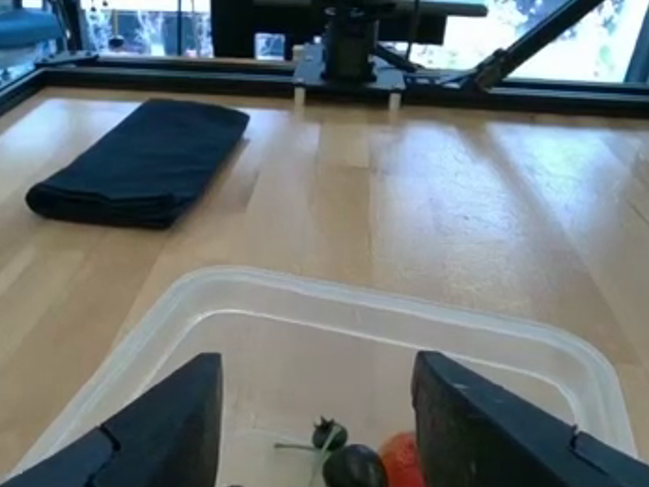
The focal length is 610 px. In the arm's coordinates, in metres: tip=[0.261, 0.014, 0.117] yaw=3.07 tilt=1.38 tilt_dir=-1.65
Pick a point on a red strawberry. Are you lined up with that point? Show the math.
Red strawberry: at (400, 450)
Where the gripper would land if lowered straight down: below the image
Gap right in the image ≈ 0.048 m
Gap up in the image ≈ 0.095 m
Image right, in the arm's axes = (cos(yaw), sin(yaw)) = (cos(3.07), sin(3.07)) = (-0.997, 0.072)
Image up, in the arm's axes = (-sin(yaw), cos(yaw)) = (-0.072, -0.997)
Move = gap right × image right + gap up × image up = 0.048 × (-0.997, 0.072) + 0.095 × (-0.072, -0.997) = (-0.055, -0.091) m
Goal = tip + move = (0.261, 0.014) + (-0.055, -0.091) = (0.206, -0.077) m
Distance to move = √((-0.055)² + (-0.091)²) = 0.106 m
Lined up (within 0.02 m)? 0.106 ≥ 0.02, so no
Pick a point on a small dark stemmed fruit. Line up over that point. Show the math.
Small dark stemmed fruit: at (355, 471)
Where the gripper would land if lowered straight down: below the image
Gap right in the image ≈ 0.027 m
Gap up in the image ≈ 0.081 m
Image right, in the arm's axes = (cos(yaw), sin(yaw)) = (cos(3.07), sin(3.07)) = (-0.997, 0.072)
Image up, in the arm's axes = (-sin(yaw), cos(yaw)) = (-0.072, -0.997)
Move = gap right × image right + gap up × image up = 0.027 × (-0.997, 0.072) + 0.081 × (-0.072, -0.997) = (-0.033, -0.079) m
Goal = tip + move = (0.261, 0.014) + (-0.033, -0.079) = (0.228, -0.065) m
Distance to move = √((-0.033)² + (-0.079)²) = 0.086 m
Already lined up (within 0.02 m)? 0.086 ≥ 0.02, so no
